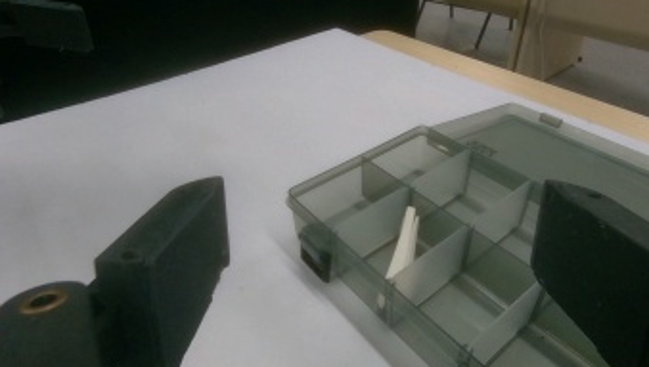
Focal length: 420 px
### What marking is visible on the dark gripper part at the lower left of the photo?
A round hole with a brass-coloured ring is visible on it.

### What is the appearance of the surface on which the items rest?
The items rest on a flat, white surface.

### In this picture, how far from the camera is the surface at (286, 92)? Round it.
Around 48 centimetres.

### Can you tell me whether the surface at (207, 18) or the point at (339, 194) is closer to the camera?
The point at (339, 194).

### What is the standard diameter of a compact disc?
12 centimetres

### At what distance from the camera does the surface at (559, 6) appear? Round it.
Around 143 centimetres.

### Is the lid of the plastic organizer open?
Yes, the lid of the plastic organizer is open.

